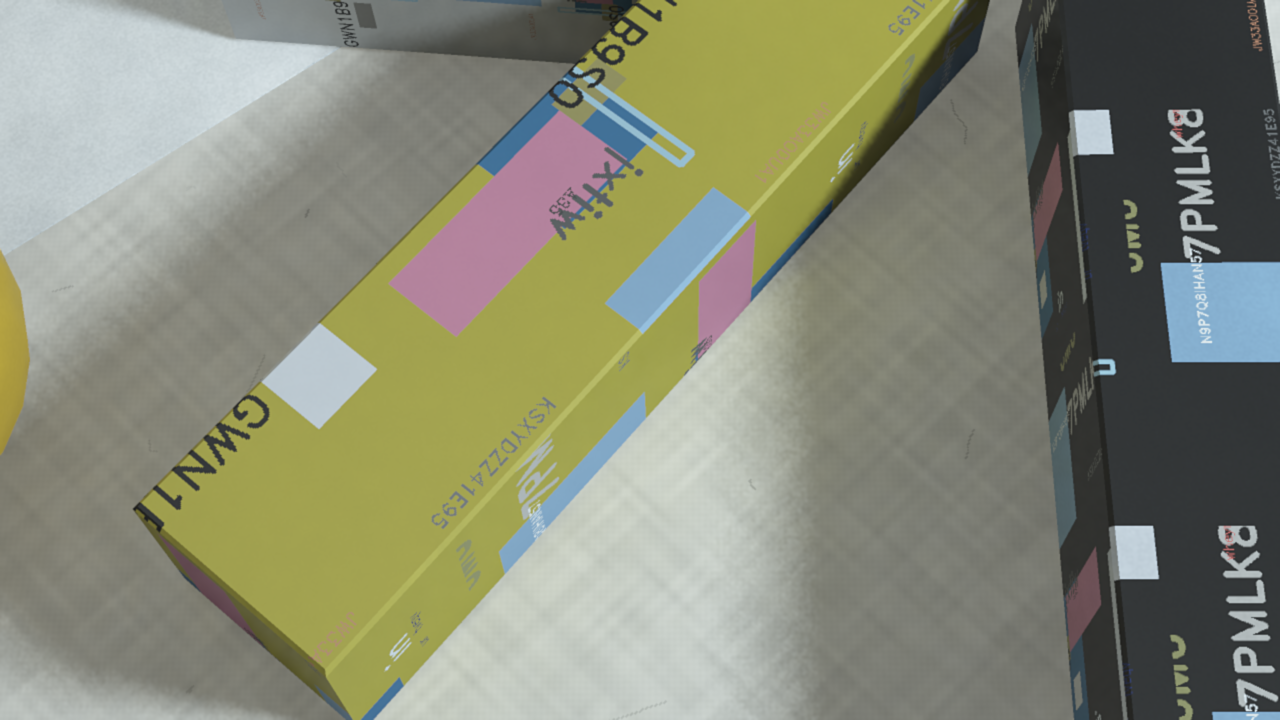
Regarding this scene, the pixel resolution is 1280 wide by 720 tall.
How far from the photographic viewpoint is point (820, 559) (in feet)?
1.186

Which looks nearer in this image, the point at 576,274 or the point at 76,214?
the point at 576,274

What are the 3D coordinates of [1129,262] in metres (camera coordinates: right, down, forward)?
(0.084, -0.017, 0.337)

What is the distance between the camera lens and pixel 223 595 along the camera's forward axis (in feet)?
1.088

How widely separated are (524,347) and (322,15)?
0.102m

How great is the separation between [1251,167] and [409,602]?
0.164 m

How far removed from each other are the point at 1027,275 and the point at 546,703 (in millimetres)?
126

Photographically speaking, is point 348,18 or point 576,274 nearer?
point 576,274

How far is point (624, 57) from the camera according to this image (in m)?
0.361

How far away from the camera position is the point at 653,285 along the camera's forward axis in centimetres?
34.1

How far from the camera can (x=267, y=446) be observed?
330mm

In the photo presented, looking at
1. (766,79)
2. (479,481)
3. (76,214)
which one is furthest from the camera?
(76,214)

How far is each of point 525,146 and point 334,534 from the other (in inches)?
3.12

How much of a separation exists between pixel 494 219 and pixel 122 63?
0.109 meters

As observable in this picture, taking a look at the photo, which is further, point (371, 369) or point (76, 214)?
point (76, 214)

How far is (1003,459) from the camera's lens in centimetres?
36.9

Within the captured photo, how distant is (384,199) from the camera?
0.395 metres

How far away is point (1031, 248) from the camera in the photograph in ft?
1.269

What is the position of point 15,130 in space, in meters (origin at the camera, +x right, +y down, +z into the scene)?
(-0.128, -0.047, 0.402)

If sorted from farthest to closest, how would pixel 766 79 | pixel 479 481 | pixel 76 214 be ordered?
pixel 76 214
pixel 766 79
pixel 479 481

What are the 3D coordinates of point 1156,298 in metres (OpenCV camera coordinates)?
(0.088, -0.010, 0.334)

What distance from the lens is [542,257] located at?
1.129 feet

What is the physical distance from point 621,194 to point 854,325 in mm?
60
